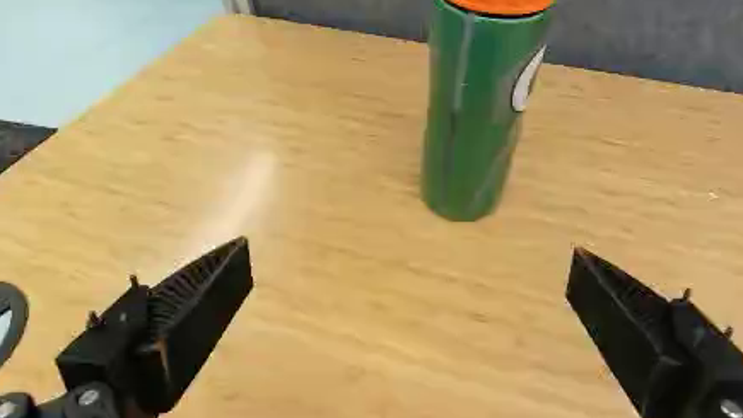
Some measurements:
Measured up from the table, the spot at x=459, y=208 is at 1.9 cm.
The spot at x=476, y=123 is 10.9 cm above the table.
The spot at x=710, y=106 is 0.0 cm above the table.
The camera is 28.3 cm above the table.
